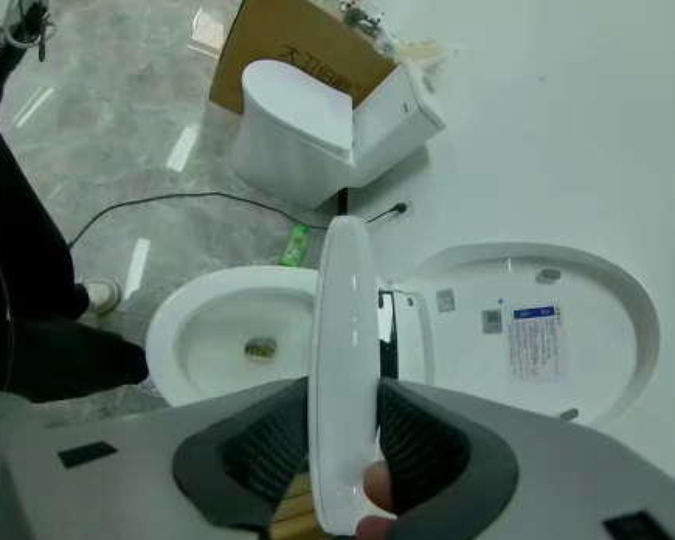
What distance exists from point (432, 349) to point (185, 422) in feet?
1.712

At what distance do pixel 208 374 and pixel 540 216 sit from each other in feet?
2.915

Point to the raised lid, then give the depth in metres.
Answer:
(542,328), 0.348 metres

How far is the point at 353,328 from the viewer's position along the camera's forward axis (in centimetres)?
10.2

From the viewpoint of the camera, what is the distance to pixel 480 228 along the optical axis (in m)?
0.579

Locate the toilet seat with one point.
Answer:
(337,294)

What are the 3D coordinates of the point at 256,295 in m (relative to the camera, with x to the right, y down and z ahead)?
(-0.181, 0.057, 0.509)

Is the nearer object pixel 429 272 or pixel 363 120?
pixel 429 272

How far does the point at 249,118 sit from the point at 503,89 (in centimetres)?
85.9

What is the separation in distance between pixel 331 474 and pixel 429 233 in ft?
2.425

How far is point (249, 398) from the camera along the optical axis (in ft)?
0.280

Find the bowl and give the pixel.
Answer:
(225, 328)

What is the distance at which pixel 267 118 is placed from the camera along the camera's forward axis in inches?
24.80

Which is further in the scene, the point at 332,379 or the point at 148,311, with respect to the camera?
the point at 148,311

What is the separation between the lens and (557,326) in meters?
0.327

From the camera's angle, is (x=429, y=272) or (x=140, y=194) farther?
(x=140, y=194)

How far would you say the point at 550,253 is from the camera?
34.3cm

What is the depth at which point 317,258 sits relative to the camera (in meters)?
1.103

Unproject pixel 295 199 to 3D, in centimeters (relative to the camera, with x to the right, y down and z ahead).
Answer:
(-19.7, -33.0, 106.0)

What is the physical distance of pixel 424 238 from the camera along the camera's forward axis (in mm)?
739
